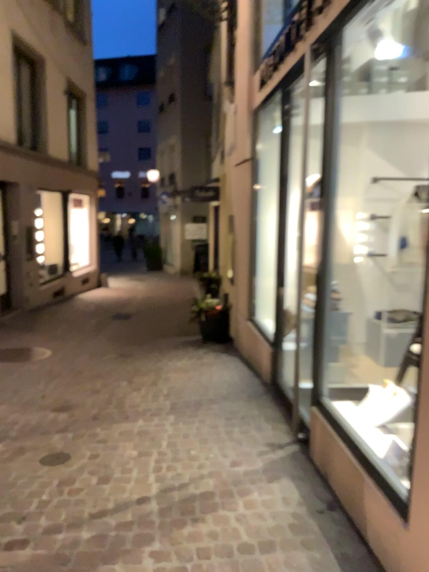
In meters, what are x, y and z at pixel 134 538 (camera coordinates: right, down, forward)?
(-0.36, 1.16, 2.15)

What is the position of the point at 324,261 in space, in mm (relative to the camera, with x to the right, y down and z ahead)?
(647, -107, 2809)

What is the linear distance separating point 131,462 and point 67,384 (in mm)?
1776

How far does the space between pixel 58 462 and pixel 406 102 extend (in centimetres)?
413

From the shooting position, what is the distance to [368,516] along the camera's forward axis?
6.86 ft

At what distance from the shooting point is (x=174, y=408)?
3.70m

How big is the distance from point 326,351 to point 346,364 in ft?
6.37

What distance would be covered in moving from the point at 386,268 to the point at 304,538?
325cm

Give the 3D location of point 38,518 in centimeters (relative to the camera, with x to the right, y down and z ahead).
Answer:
(-84, 115, 231)

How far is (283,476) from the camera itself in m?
2.69

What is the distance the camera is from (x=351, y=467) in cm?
231

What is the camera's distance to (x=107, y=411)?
369 cm

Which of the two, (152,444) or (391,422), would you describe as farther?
(152,444)

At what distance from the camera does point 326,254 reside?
2.82 m

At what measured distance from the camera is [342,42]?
257 centimetres

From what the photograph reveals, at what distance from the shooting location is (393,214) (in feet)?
15.5

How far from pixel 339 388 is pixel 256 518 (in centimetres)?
205

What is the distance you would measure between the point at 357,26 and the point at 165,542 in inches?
106

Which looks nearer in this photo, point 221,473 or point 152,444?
point 221,473

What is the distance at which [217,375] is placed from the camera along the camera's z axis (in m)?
4.55
